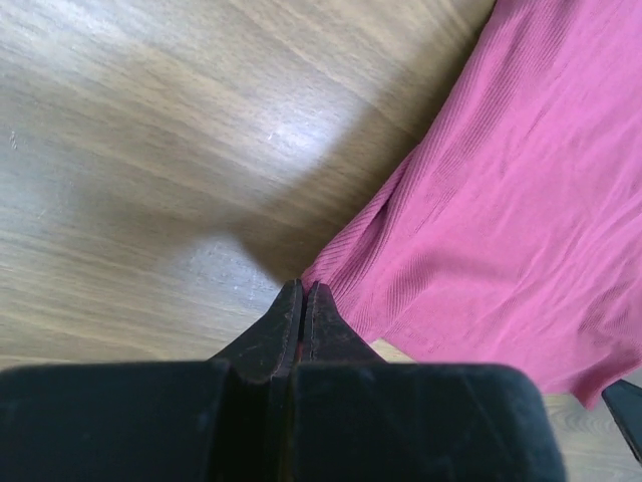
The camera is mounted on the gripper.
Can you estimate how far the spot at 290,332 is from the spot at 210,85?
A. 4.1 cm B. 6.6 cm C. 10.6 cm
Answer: C
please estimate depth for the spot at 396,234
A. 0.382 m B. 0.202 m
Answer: B
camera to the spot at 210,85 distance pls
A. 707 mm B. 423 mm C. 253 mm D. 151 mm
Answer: D
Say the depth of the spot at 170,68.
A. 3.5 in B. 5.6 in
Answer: B
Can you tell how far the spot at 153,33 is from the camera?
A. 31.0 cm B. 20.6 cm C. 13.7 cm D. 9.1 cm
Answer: C
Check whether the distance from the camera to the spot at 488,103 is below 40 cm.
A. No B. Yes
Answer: B
